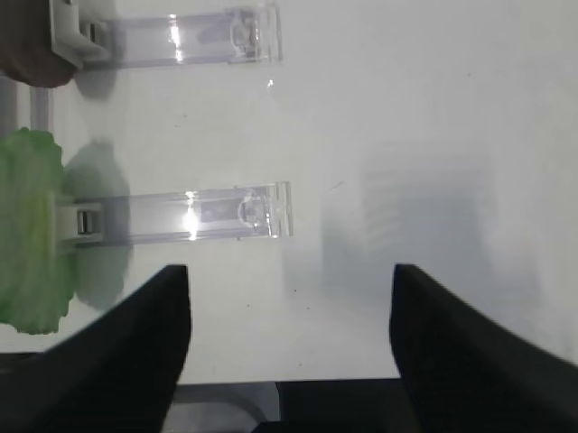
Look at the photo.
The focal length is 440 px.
tool tip to the lettuce leaf near column 32, row 226 (mm) = 190
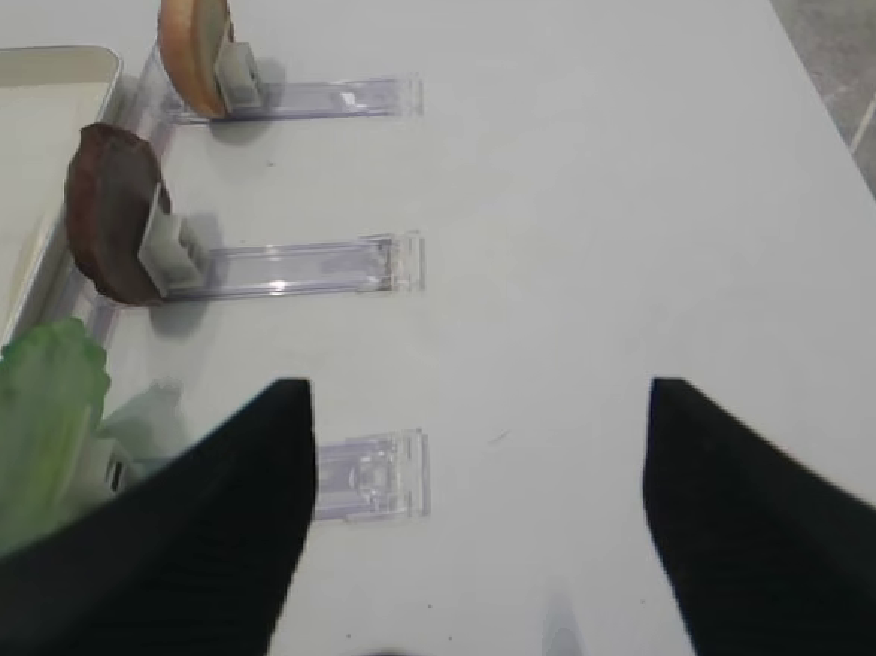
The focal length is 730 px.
tool tip to the lettuce near column 52, row 412 (mm) = 235
